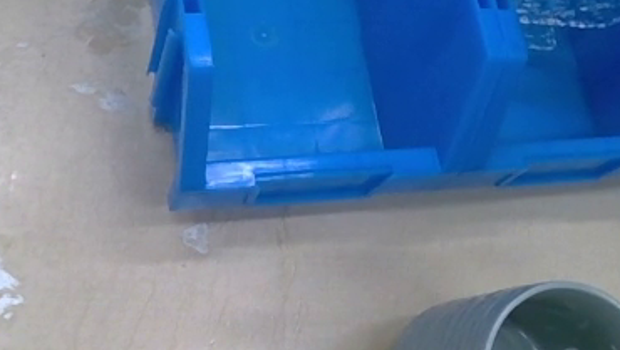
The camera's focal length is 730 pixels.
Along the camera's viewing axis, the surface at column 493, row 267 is 45.0 cm out.
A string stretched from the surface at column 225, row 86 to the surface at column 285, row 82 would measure 3.7 cm.
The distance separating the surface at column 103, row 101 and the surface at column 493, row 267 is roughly 25.1 cm.
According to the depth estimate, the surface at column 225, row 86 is 43.2 cm from the camera.
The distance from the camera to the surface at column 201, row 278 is 38.9 cm.
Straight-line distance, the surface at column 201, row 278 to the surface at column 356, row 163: 10.3 cm.
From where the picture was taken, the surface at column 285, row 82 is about 44.5 cm away.
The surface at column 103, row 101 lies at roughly 40.6 cm from the camera.
